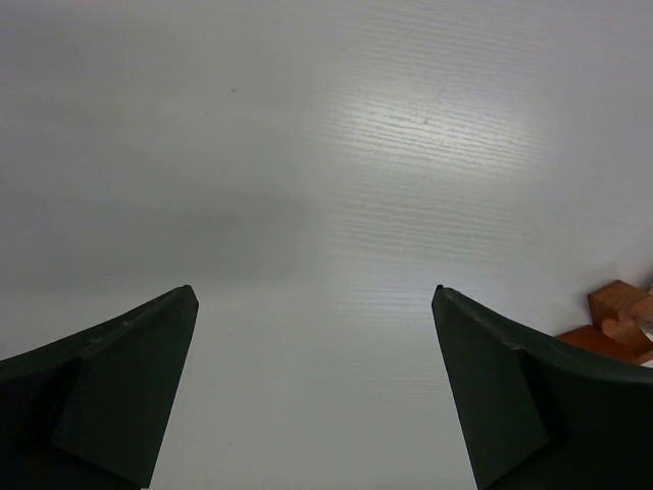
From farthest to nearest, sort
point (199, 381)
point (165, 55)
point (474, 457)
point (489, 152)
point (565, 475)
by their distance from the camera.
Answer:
point (199, 381)
point (489, 152)
point (165, 55)
point (474, 457)
point (565, 475)

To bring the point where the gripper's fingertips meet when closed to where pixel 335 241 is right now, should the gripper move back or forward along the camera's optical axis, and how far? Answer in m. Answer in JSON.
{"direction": "forward", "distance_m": 0.114}

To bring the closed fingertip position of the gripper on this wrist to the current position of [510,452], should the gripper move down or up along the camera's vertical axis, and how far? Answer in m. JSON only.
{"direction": "down", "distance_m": 0.027}

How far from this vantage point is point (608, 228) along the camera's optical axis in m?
0.29

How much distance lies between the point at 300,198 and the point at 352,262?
0.186 ft

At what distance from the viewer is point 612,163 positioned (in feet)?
0.91

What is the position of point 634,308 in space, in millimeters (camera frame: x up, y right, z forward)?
(-46, 222, 289)

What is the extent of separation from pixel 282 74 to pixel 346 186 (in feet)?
0.25

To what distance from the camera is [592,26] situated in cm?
24.4

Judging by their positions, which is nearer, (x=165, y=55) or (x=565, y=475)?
(x=565, y=475)

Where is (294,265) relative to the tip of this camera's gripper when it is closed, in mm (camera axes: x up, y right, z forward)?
(5, -17, 116)

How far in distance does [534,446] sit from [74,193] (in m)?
0.25

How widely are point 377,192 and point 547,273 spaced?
0.493ft

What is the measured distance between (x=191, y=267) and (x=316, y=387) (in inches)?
5.09

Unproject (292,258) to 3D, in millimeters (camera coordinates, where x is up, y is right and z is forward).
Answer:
(-9, -25, 263)

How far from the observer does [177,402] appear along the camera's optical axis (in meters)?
0.28

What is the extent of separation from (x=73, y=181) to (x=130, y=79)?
6.7 centimetres

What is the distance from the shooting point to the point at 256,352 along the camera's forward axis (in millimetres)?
282

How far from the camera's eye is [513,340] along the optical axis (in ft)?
0.30

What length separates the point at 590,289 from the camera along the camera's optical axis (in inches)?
12.24

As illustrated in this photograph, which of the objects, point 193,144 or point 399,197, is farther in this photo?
point 399,197

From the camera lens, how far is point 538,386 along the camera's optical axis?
0.07m

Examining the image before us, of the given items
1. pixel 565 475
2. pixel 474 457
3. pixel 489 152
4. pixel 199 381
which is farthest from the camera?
pixel 199 381

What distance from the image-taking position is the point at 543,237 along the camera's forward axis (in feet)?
0.94

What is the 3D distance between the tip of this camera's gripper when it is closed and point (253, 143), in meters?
0.12

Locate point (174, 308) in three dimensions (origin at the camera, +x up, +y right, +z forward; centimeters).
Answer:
(-2.1, -5.1, 13.0)

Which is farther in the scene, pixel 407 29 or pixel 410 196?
pixel 410 196
